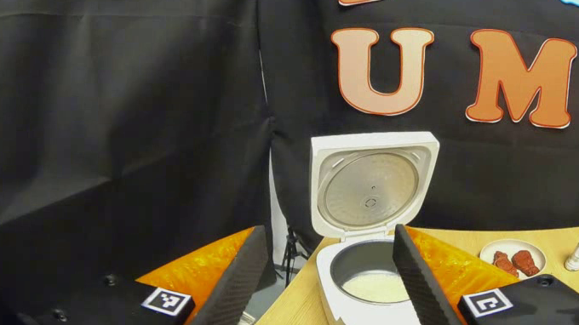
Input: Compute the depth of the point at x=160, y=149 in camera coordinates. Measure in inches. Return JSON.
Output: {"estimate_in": 24.5}
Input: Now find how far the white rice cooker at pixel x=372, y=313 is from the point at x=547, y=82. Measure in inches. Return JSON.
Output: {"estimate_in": 31.5}
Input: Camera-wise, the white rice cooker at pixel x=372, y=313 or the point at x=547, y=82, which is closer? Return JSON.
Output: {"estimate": "white rice cooker at pixel x=372, y=313"}
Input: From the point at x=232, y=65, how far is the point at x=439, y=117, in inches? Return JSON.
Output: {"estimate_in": 26.0}
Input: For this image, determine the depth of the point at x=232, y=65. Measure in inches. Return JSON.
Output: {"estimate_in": 31.2}
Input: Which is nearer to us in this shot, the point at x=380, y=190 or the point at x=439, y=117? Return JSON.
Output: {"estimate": "point at x=380, y=190"}
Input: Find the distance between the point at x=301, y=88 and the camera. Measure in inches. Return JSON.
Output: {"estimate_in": 34.9}
